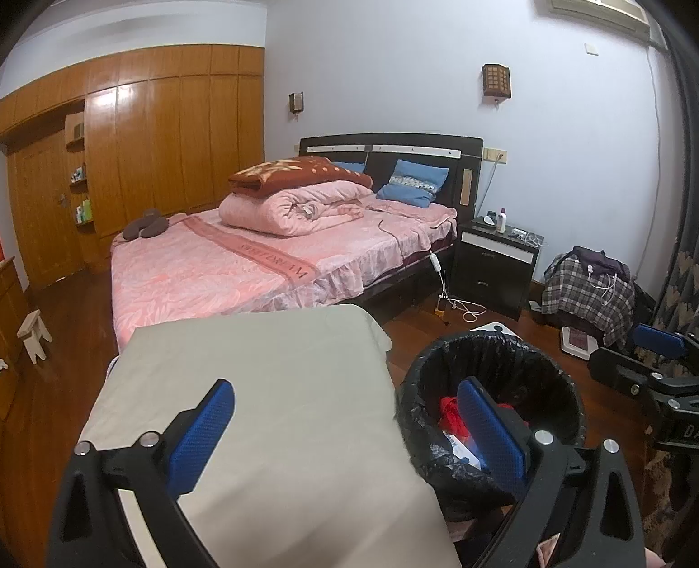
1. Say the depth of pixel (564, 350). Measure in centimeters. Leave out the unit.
115.6
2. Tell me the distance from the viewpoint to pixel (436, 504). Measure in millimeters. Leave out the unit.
249
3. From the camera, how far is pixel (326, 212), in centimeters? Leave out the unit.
142.0
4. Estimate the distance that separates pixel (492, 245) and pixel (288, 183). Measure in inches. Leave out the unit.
45.3
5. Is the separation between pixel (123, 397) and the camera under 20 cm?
no
